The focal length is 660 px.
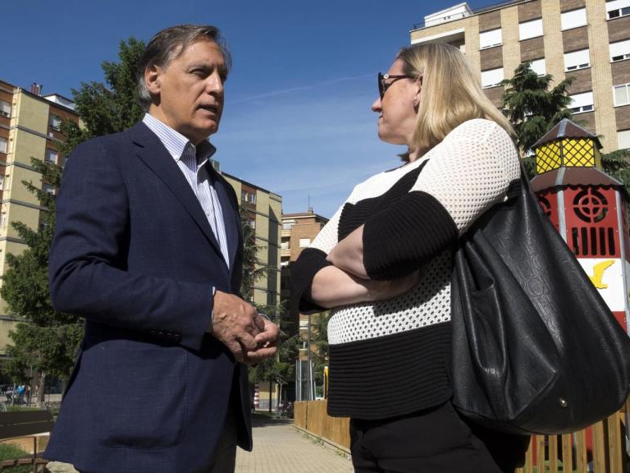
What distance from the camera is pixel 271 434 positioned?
86.0 ft

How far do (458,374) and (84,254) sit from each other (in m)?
1.09

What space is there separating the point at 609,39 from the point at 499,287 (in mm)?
47781

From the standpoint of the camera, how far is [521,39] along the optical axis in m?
46.2

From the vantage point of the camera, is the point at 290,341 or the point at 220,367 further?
the point at 290,341

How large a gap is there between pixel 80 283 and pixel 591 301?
1408mm

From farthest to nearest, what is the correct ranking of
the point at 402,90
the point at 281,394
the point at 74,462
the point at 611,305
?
the point at 281,394
the point at 611,305
the point at 402,90
the point at 74,462

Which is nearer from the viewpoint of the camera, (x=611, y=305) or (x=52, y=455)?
(x=52, y=455)

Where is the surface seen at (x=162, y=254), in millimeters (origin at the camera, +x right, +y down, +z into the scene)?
(-479, 56, 2061)

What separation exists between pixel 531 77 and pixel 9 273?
72.3ft

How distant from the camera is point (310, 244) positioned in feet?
8.38

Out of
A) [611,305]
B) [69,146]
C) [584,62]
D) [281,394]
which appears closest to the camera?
[611,305]

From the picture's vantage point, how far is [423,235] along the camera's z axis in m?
1.81

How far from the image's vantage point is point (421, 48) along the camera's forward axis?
2386 mm

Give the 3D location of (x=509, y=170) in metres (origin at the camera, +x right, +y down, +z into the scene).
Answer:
(0.58, -0.20, 1.96)

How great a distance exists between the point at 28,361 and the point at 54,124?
4194 cm

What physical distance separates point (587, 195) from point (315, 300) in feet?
17.9

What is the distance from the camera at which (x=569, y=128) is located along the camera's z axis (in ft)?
23.5

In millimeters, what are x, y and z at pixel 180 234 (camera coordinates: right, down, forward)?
(-434, -7, 2106)

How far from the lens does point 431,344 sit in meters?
1.86

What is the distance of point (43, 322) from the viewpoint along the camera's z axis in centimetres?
2700

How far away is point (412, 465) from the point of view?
180 cm

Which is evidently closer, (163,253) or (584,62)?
(163,253)
